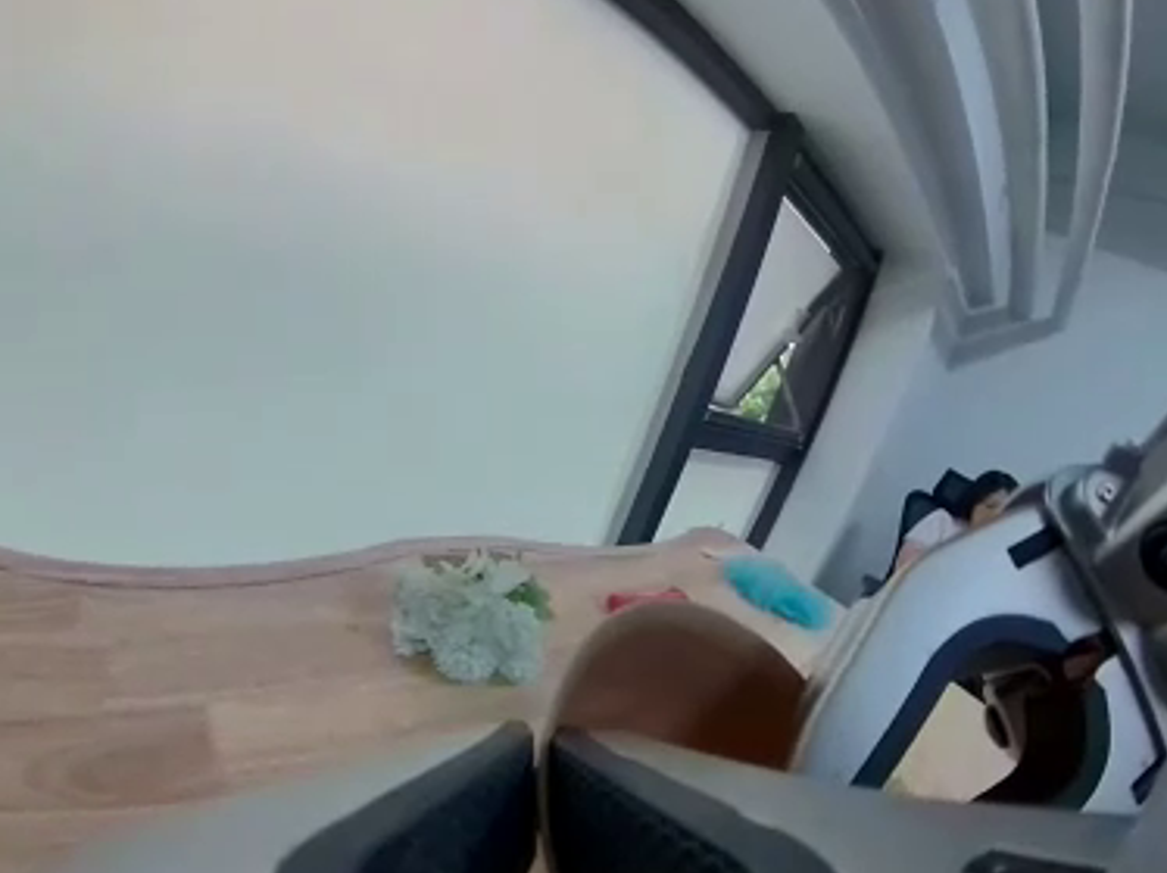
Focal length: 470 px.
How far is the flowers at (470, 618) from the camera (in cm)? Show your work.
Real size ≈ 13.6 cm
Endpoints: (391, 618), (547, 618)
Apparent size = 547 − 391 = 156 px
Distance = focal length × real size ÷ apparent size = 470 × 13.6 ÷ 156 = 41.0 cm
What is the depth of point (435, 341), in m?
0.817
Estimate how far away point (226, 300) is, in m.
0.597
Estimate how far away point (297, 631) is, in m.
0.375
